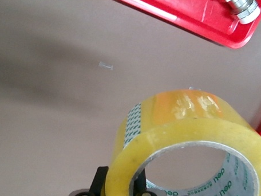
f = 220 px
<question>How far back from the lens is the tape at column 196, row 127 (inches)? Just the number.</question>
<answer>4.7</answer>
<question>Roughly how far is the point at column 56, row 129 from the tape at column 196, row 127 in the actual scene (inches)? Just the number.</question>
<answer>15.0</answer>
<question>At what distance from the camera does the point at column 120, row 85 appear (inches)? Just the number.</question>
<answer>17.6</answer>
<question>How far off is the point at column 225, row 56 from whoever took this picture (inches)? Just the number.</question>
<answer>18.9</answer>
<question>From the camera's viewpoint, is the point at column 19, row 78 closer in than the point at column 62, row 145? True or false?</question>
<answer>True.</answer>
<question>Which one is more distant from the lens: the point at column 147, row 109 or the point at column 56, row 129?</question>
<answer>point at column 56, row 129</answer>
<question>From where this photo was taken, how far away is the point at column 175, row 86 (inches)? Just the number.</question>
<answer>18.9</answer>
